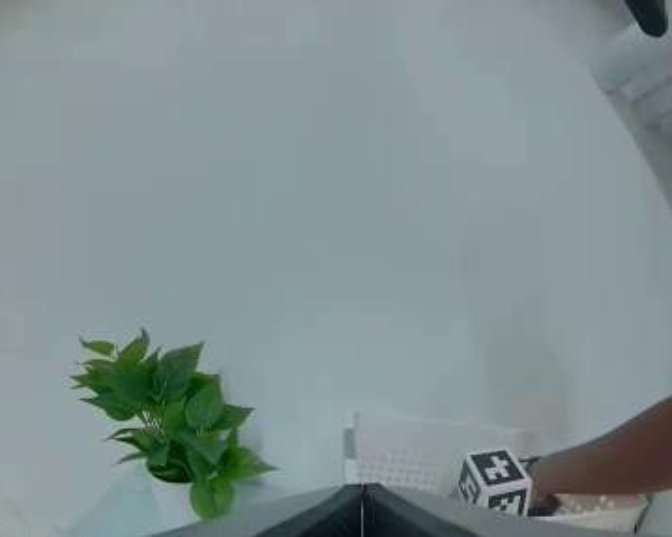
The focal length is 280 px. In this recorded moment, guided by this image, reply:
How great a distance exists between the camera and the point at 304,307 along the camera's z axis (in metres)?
0.513

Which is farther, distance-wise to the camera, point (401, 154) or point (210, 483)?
point (401, 154)

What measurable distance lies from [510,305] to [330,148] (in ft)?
1.578

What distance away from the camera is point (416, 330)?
0.511 m

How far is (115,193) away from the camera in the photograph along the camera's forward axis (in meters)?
0.542

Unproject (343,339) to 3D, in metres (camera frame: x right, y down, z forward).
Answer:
(0.013, 0.129, 0.505)

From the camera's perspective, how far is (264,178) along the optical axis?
55.0cm

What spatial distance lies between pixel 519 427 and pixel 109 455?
89.2 centimetres

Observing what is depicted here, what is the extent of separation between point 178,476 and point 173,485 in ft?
0.053

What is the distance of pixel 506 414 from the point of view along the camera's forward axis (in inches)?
19.11

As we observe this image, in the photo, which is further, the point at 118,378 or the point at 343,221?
the point at 343,221

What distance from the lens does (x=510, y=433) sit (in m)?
0.392

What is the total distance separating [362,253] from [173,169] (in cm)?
41.9

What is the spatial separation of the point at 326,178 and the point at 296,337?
0.306 metres

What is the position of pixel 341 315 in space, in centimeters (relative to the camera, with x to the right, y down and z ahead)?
(1.0, 8.5, 51.2)

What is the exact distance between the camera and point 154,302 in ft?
1.664

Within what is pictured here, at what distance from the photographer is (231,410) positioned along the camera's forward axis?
1.249ft

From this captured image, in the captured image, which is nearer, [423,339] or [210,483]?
[210,483]

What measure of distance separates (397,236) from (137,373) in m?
0.486

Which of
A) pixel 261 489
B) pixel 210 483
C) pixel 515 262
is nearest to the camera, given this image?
pixel 210 483

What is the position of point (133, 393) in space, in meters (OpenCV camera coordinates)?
(-0.279, 0.152, 0.314)

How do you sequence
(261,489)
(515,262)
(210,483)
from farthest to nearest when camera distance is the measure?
1. (515,262)
2. (261,489)
3. (210,483)

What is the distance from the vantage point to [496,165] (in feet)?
1.888
